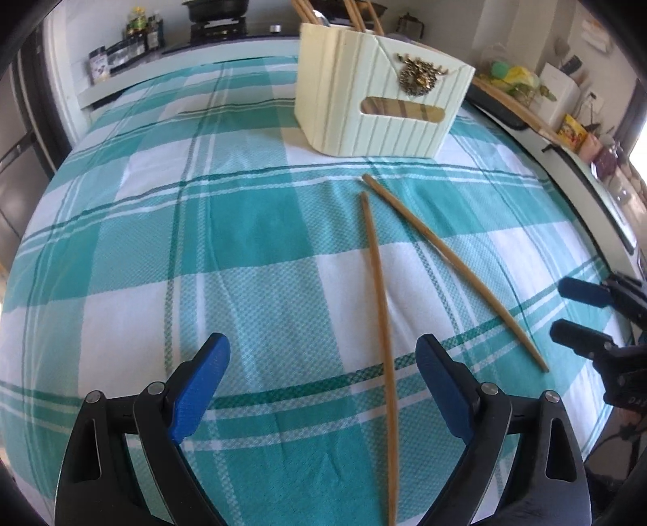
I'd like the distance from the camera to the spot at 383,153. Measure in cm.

22.9

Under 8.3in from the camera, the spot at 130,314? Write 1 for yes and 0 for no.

1

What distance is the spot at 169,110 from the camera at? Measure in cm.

26.9

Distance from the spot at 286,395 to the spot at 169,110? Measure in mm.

401

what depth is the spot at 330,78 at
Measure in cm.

15.9

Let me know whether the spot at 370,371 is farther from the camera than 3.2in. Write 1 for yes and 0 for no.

1

